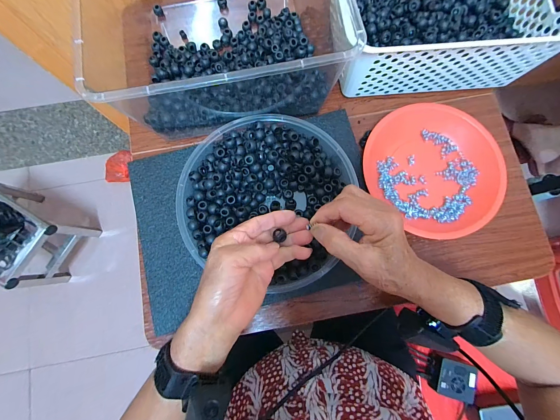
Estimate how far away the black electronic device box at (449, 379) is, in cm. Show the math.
Opposite edges: (427, 371), (476, 388)
True span ~ 11.2 cm
Span in the image = sqrt((476 - 427)**2 + (388 - 371)**2) = 52 px
Focal length ~ 250 px
Depth = focal length * true span / span in the image = 250 * 11.2 / 52 = 53.8 cm
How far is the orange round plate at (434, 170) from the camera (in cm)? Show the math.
Opposite edges: (362, 170), (507, 170)
True span ~ 21.2 cm
Span in the image = 507 - 362 = 145 px
Depth = focal length * true span / span in the image = 250 * 21.2 / 145 = 36.6 cm
